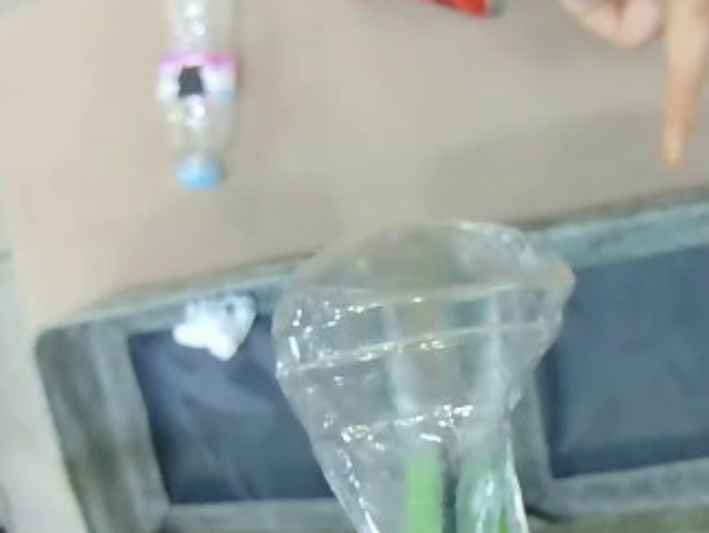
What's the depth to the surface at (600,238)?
About 53.0 centimetres.
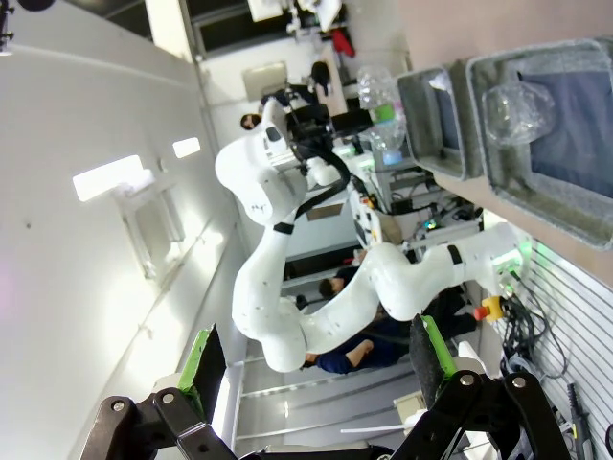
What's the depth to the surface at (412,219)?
About 252.6 centimetres.
